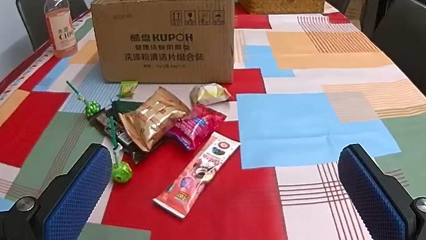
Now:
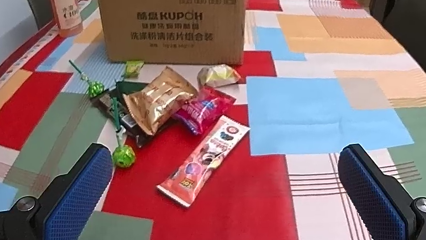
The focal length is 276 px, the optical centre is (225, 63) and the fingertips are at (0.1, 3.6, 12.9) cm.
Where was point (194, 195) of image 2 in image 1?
[189, 207]
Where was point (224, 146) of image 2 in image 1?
[216, 161]
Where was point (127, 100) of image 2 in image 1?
[123, 119]
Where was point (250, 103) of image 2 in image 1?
[241, 119]
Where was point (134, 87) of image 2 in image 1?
[129, 106]
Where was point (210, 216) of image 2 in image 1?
[205, 226]
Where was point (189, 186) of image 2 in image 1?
[184, 199]
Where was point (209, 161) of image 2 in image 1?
[202, 175]
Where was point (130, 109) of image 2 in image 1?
[126, 127]
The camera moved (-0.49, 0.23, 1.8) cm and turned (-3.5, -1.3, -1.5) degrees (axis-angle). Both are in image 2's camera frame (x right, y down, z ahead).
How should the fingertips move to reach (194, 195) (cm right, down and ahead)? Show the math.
In image 1: (189, 207)
Lens distortion: too large to triangulate
Depth ≈ 24.6 cm
Right of the camera ≈ -3.0 cm
Down from the camera ≈ 12.8 cm
Offset = (right, down, depth) - fingertips = (-3.0, 12.8, 24.6) - (0.1, 3.6, 12.9) = (-3.1, 9.2, 11.7) cm
If I closed now, would that point be between the fingertips? no
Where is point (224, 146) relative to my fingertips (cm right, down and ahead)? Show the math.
In image 1: (216, 161)
Lens distortion: small
Corrected for the turn = (216, 161) rotated by (3.5, 1.3, 1.5) degrees = (220, 142)
Disparity in x = 220 - 224 = -4 px, too small to triangulate
Depth ≈ 29.7 cm
Right of the camera ≈ -0.1 cm
Down from the camera ≈ 9.2 cm
Offset = (right, down, depth) - fingertips = (-0.1, 9.2, 29.7) - (0.1, 3.6, 12.9) = (-0.2, 5.6, 16.8) cm
If I closed now, would that point be between the fingertips? no
